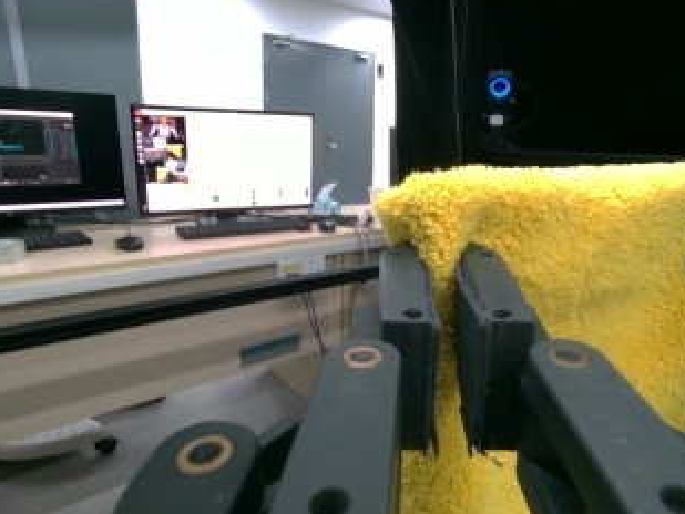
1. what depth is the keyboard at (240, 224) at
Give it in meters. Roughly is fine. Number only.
1.66
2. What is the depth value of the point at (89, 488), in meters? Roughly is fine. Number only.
1.53
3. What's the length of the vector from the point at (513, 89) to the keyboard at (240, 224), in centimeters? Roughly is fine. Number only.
97
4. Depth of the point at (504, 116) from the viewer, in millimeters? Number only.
1382
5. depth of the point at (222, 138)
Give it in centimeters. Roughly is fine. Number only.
169
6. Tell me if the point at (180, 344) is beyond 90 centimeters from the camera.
Yes.
